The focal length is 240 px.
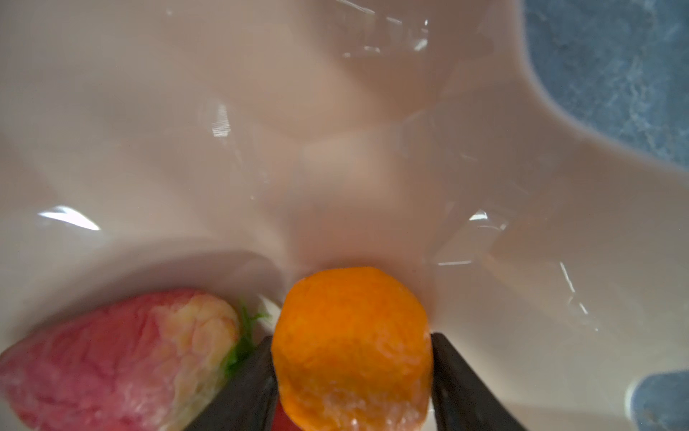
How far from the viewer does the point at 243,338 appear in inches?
3.73

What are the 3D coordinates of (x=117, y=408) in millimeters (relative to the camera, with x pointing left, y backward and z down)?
(71, -74, 56)

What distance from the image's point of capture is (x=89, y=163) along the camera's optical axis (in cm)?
6.7

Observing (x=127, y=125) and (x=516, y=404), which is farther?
(x=516, y=404)

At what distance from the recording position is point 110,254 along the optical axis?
0.251 feet

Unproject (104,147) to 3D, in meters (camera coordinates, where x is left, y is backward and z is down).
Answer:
(0.067, -0.066, -0.017)

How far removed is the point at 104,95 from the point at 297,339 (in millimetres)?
82

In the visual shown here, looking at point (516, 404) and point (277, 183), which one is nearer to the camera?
point (277, 183)

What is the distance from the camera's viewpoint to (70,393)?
0.073 metres

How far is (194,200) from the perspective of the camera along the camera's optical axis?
7.4 cm

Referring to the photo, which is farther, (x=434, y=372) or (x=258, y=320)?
(x=258, y=320)

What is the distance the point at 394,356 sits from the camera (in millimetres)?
73

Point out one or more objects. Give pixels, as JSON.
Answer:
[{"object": "orange fruit", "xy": [350, 298]}]

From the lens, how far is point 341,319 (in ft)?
0.247

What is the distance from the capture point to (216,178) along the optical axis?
7.2cm

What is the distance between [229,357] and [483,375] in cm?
13.5

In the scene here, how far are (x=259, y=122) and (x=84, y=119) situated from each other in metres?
0.047
